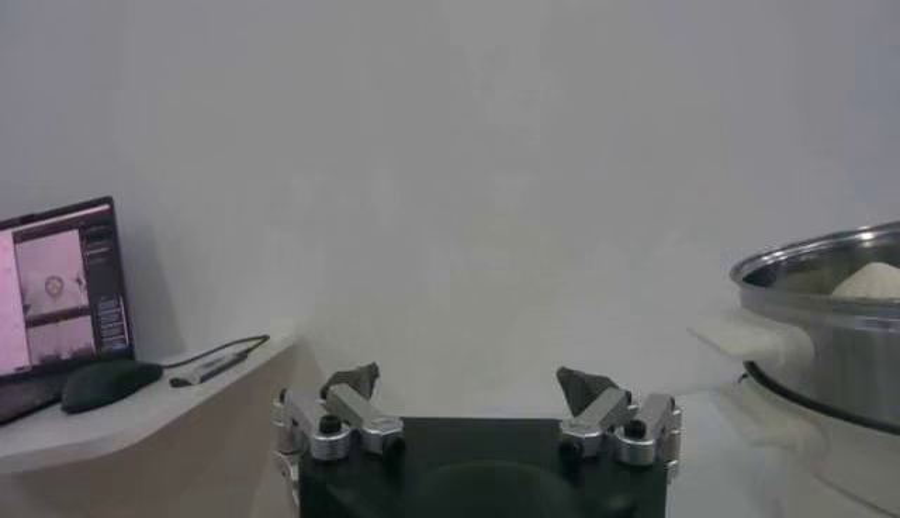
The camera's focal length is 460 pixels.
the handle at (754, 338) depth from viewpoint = 11.7 in
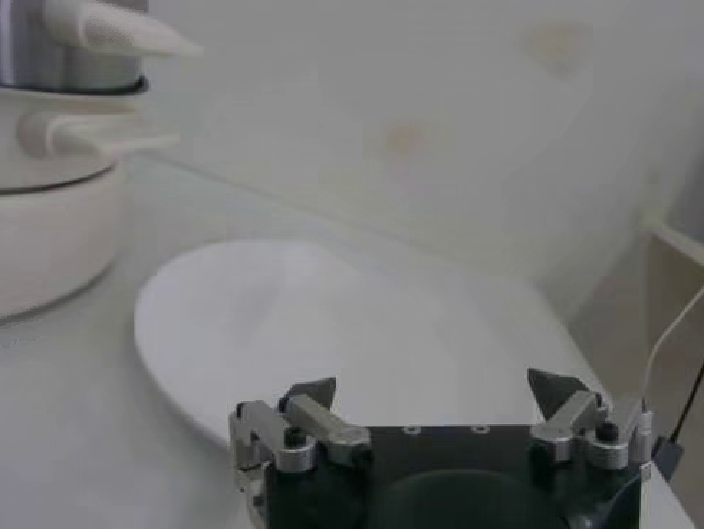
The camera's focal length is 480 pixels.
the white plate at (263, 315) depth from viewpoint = 15.7 in
